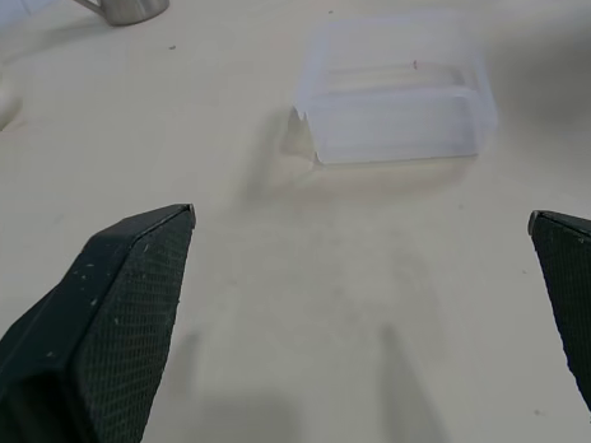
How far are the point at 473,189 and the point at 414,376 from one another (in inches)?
4.59

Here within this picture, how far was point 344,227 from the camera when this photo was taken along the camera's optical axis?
26.6 cm

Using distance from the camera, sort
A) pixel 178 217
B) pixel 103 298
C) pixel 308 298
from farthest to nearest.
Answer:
1. pixel 308 298
2. pixel 178 217
3. pixel 103 298

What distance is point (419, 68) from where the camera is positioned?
0.351 metres

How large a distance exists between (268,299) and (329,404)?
62 millimetres

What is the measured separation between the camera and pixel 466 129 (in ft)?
0.884

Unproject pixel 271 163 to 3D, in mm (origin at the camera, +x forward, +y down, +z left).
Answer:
(318, -37, 14)

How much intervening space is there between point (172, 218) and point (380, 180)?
0.686 ft

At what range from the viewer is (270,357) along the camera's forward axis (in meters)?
0.218

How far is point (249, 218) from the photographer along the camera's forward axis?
11.29 inches

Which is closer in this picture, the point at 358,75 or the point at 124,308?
the point at 124,308

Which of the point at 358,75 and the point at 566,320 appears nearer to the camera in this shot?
the point at 566,320

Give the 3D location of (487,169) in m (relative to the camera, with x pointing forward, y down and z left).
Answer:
(0.275, -0.029, -0.108)

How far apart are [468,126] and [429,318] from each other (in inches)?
4.54

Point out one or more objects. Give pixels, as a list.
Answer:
- box (395, 92)

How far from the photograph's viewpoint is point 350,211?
10.76 inches

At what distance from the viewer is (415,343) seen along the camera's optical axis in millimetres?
206

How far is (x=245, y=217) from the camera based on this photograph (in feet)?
0.946
